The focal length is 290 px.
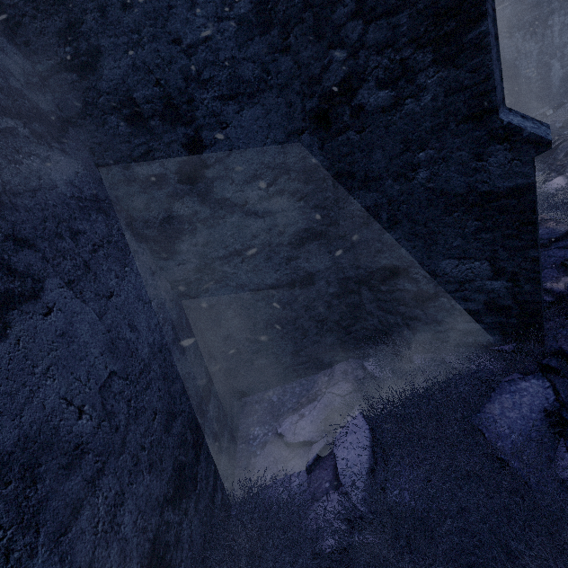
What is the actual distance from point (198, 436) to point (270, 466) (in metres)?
0.84

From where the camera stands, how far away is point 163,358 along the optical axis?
2.61 m

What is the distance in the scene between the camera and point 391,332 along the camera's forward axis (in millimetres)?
3422

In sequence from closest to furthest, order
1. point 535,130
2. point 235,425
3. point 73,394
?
1. point 73,394
2. point 535,130
3. point 235,425

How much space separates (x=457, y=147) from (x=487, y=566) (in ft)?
8.57

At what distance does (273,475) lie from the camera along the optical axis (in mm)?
2825

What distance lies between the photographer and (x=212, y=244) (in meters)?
3.12

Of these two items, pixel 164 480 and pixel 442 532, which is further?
pixel 164 480

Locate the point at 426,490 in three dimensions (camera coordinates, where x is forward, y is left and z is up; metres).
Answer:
(2.02, -1.00, -1.45)

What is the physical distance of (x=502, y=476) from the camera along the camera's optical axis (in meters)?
1.85

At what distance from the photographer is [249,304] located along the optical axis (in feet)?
11.3

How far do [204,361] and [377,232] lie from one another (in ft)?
7.82

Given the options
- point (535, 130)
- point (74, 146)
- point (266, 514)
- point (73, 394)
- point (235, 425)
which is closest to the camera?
point (73, 394)

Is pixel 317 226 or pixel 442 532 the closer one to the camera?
pixel 442 532

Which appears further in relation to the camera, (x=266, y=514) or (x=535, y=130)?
(x=266, y=514)

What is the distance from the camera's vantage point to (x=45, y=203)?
1.98 m

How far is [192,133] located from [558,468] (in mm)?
3701

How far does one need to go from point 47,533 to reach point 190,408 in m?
1.46

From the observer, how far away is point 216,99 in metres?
2.59

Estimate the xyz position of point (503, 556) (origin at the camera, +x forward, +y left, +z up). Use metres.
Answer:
(1.59, -1.21, -1.51)

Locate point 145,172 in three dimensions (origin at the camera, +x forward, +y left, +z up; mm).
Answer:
(2804, 1356, 1090)

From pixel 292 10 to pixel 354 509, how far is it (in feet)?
12.7

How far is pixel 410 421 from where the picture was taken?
2374mm
